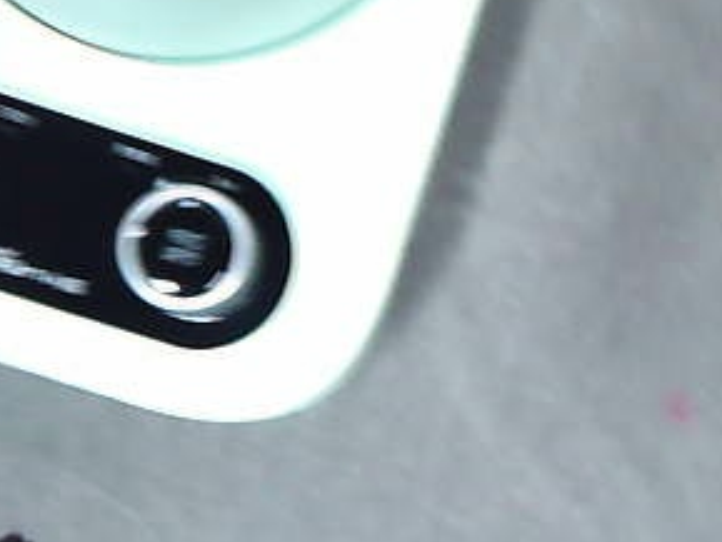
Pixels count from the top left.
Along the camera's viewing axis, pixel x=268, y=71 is 315mm out.
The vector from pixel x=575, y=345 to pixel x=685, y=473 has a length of 53mm.
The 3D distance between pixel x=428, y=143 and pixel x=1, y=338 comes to 127mm.
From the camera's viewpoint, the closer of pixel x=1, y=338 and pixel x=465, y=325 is pixel x=1, y=338.
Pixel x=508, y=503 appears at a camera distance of 352mm.
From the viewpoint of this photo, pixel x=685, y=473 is 351mm away.
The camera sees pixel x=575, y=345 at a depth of 358mm.
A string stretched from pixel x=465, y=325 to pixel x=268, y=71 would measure 104mm.
